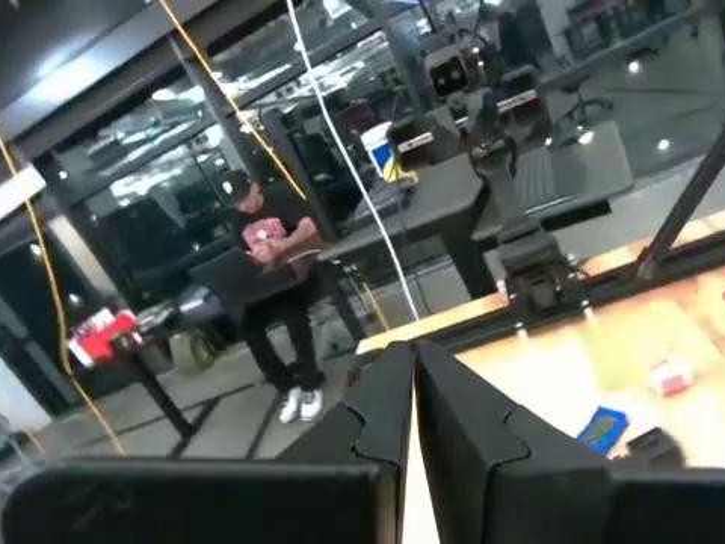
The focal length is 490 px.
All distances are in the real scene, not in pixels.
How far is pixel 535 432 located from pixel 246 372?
3.621 meters

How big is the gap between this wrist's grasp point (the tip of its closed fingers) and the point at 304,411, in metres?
2.579

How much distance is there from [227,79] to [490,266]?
286.9 cm

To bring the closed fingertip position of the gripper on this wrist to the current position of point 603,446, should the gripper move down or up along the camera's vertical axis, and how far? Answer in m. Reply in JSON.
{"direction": "down", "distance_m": 0.167}

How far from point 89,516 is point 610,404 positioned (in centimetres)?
65.1

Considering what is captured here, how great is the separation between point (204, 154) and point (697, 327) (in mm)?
3497

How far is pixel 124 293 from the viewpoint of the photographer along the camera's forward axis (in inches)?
156.51

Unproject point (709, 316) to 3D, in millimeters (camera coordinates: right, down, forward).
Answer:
(460, 59, 641)

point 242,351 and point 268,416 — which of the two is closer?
point 268,416

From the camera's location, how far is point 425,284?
11.103 ft

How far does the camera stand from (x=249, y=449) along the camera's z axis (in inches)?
101.33

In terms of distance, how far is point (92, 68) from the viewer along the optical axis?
333.5 centimetres

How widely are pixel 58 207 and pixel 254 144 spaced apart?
5.523ft

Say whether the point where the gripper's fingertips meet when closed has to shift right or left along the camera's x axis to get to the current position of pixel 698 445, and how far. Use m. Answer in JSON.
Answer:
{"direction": "right", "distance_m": 0.327}

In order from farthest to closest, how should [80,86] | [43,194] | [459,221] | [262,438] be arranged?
[43,194] > [80,86] > [262,438] > [459,221]

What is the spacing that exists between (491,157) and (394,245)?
1.270ft

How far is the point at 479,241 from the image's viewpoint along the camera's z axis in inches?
45.76

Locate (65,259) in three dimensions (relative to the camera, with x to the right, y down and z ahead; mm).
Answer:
(-2386, -103, 3910)

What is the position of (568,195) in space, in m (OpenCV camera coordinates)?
(0.450, -0.167, 1.065)

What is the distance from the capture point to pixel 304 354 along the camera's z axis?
2689 millimetres

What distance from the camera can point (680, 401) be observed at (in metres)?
0.540

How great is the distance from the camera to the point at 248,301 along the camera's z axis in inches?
93.70

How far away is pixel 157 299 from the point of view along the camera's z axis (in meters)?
3.971

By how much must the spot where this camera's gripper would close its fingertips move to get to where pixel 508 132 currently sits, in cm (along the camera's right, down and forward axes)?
(16.5, -18.8, 47.9)

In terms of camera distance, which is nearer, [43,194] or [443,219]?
[443,219]

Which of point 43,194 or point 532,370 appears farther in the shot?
point 43,194

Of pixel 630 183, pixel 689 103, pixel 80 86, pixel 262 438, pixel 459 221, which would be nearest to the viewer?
pixel 630 183
